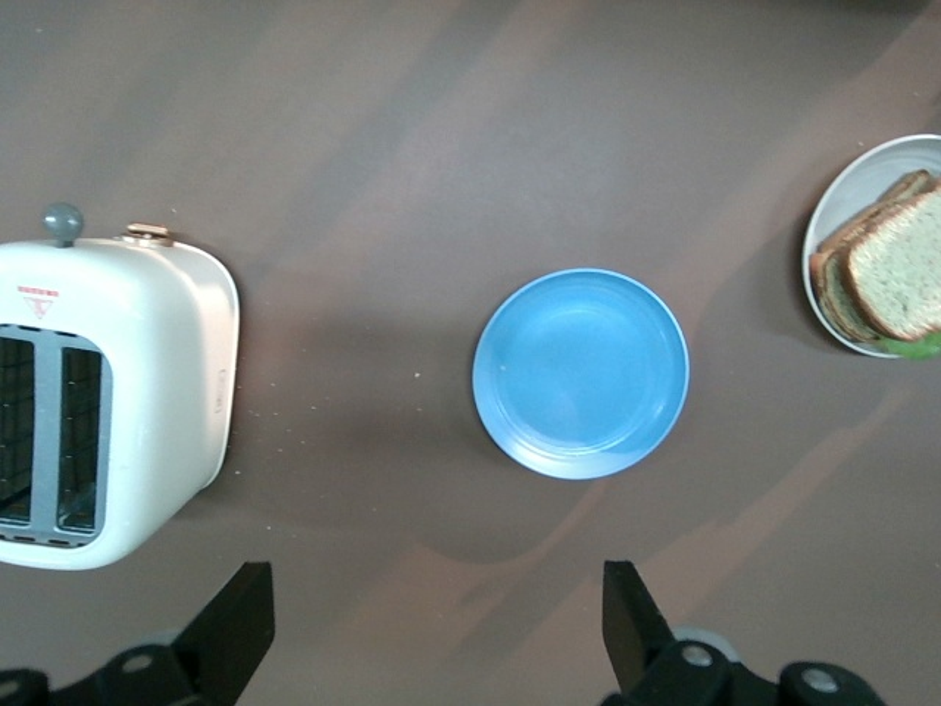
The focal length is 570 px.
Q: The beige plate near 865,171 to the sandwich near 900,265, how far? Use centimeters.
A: 9.8
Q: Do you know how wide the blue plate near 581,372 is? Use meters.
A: 0.202
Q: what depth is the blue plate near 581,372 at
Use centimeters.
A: 54.4
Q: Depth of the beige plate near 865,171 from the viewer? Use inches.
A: 20.2
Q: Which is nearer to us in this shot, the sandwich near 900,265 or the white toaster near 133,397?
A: white toaster
